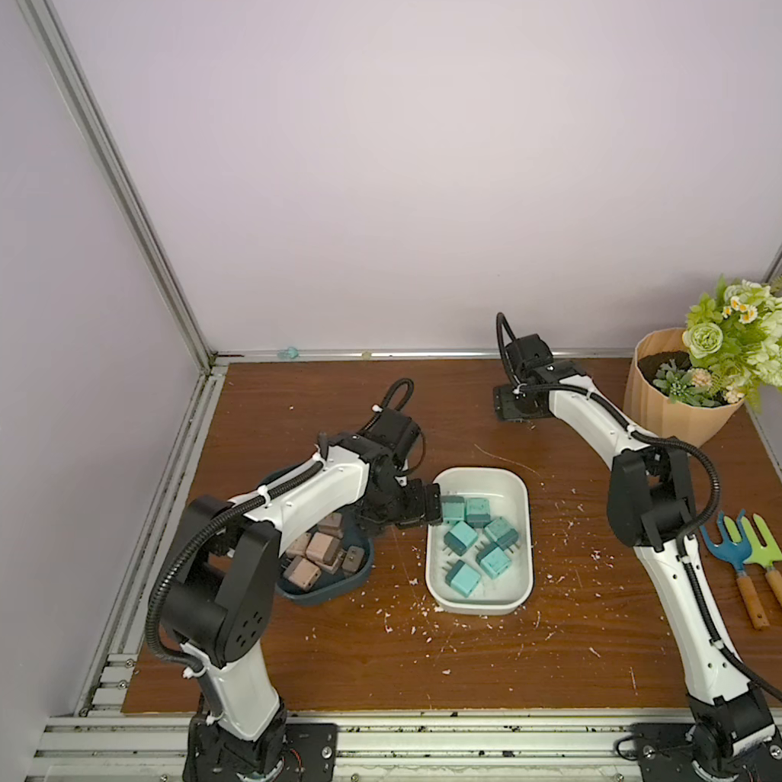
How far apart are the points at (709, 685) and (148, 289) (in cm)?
112.6
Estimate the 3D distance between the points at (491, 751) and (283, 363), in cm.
86.2
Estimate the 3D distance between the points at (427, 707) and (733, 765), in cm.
39.2
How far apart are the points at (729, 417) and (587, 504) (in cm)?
28.7
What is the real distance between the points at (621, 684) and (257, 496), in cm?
61.3
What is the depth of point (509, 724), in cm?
77.6
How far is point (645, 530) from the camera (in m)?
0.681
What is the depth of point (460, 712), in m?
0.794
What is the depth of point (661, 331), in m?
1.026
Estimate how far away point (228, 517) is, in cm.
51.6
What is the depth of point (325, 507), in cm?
60.1
